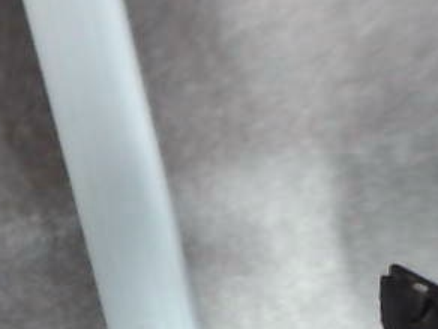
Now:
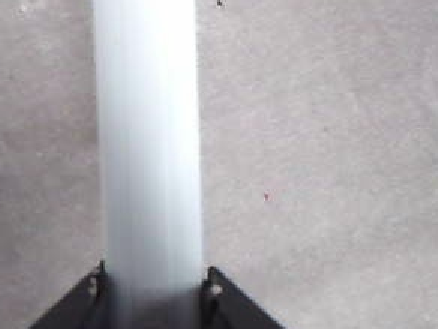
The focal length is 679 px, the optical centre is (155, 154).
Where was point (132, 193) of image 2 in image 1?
moved
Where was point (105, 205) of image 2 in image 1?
moved
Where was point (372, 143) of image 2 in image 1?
out of view
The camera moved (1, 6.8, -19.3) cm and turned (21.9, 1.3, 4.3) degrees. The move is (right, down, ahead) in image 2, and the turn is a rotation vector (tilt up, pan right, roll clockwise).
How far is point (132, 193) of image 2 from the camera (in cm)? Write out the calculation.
Same point in image 1: it moved, so can't triangulate
Depth: about 11.7 cm
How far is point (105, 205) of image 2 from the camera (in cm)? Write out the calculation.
Same point in image 1: it moved, so can't triangulate
Depth: about 12.1 cm
